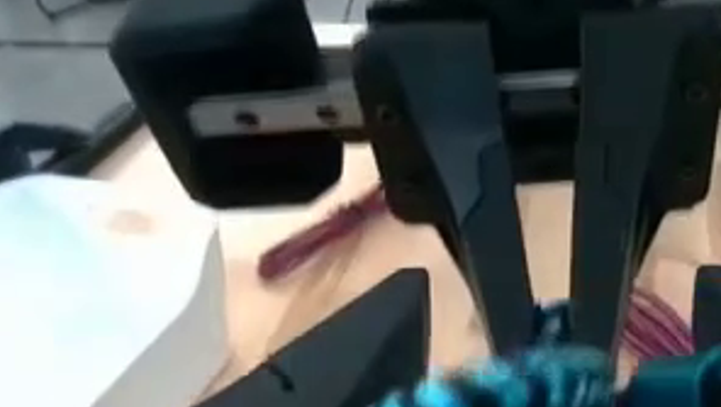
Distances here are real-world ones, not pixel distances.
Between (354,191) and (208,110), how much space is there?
368 mm

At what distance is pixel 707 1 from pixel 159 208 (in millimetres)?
331

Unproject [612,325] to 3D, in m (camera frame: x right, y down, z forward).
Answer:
(0.042, 0.020, 0.128)

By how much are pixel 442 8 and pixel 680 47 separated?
5.5 cm

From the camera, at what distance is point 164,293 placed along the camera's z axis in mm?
454

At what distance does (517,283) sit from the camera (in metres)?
0.137

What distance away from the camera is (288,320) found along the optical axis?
0.449 metres

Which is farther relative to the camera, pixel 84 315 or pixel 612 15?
pixel 84 315

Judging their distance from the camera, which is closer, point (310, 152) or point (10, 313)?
point (310, 152)

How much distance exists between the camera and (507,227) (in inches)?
5.60

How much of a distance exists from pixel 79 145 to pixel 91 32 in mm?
2925

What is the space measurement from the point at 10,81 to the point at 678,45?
3.139 metres

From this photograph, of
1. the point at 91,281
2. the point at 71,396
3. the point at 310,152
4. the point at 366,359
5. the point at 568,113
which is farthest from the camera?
the point at 91,281

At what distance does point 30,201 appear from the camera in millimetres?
445

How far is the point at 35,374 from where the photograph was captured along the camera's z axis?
1.446 feet

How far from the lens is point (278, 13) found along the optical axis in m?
0.176

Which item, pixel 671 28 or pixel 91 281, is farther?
pixel 91 281

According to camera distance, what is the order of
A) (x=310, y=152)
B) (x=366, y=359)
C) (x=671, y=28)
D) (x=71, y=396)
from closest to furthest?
(x=366, y=359), (x=671, y=28), (x=310, y=152), (x=71, y=396)

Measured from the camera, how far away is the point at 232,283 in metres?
0.486

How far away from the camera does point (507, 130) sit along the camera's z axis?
0.605ft

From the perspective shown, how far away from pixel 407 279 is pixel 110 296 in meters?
0.403

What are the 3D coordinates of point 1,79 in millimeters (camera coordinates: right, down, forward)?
(-1258, -449, 3018)

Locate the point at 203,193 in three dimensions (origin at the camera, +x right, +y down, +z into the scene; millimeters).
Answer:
(-38, -3, 207)
